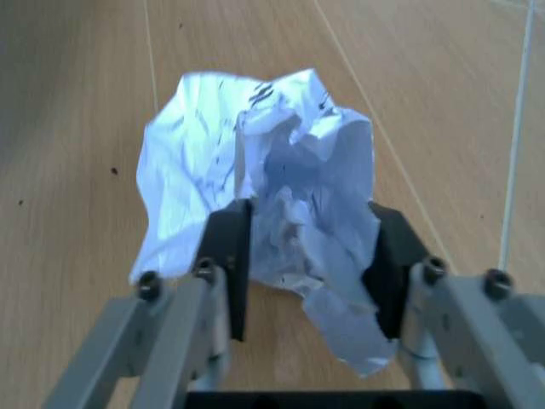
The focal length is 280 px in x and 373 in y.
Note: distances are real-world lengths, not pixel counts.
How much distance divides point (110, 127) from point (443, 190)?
23.3cm

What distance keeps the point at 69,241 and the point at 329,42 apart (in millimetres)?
216

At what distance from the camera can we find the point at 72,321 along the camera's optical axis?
0.159 meters

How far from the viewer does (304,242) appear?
0.114 metres

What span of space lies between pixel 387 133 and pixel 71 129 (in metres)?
0.233

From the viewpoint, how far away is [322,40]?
22.2cm

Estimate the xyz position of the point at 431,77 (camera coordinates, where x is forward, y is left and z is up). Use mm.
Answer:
(198, -117, 70)

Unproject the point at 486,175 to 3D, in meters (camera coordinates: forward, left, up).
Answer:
(0.167, -0.133, 0.015)

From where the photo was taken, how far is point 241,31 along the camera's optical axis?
235 millimetres

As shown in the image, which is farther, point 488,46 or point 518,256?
point 488,46

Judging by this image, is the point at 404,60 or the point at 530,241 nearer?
the point at 530,241

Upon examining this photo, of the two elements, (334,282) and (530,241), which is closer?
(334,282)

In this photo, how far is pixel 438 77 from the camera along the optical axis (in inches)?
7.76

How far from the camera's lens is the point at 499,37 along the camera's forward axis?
0.672 ft

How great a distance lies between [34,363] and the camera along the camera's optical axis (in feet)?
0.501

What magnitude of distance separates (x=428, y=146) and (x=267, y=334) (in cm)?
13.5

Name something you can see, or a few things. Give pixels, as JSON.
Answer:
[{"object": "paper", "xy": [264, 187]}]

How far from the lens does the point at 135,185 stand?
18.8cm
